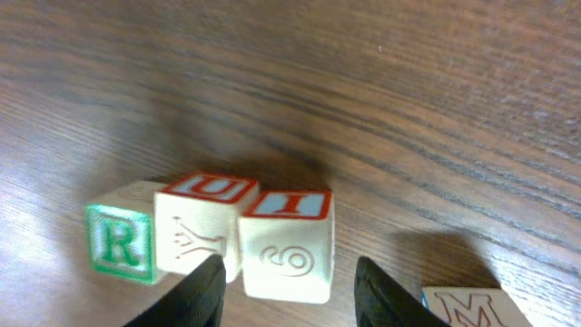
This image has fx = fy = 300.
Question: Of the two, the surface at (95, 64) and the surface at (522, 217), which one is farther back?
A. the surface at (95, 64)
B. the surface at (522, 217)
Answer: A. the surface at (95, 64)

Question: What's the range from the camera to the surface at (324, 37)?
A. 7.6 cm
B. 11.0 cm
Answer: B. 11.0 cm

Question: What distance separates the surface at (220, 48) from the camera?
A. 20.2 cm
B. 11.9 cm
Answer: B. 11.9 cm

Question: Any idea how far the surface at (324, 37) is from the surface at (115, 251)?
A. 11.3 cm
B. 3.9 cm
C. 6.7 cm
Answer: A. 11.3 cm

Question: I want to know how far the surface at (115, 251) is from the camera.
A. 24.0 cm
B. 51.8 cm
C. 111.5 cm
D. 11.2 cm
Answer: D. 11.2 cm

